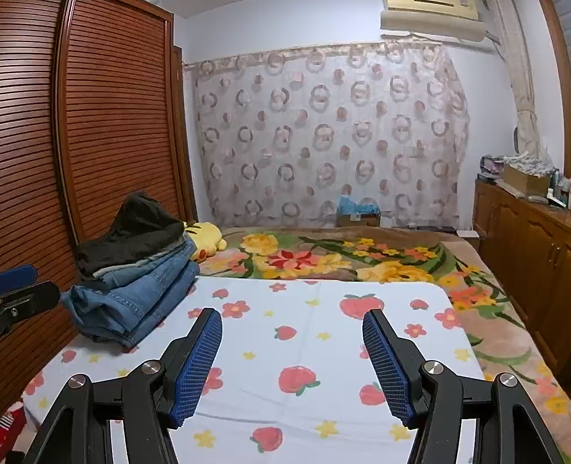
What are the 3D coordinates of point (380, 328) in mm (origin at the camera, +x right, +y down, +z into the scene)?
(37, 38, 103)

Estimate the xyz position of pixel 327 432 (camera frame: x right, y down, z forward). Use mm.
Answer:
(45, 219, 255)

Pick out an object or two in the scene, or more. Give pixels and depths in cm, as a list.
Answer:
- slatted brown wooden wardrobe [73, 141]: 72.5 cm

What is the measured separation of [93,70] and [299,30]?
5.772ft

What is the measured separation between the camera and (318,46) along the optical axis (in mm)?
1920

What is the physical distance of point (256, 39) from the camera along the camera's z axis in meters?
2.002

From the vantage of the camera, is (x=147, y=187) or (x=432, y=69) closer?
(x=147, y=187)

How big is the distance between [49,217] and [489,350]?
4.388 ft

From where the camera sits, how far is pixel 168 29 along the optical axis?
3.751ft

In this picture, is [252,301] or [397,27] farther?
[397,27]

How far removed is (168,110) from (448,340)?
4.936 feet

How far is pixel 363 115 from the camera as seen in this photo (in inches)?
79.84

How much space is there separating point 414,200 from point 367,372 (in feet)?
6.664

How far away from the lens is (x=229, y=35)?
6.670ft

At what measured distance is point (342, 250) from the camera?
132.8cm

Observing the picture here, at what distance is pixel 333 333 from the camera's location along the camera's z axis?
0.425 metres

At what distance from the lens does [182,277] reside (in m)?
0.500

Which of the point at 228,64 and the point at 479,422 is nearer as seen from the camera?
the point at 479,422
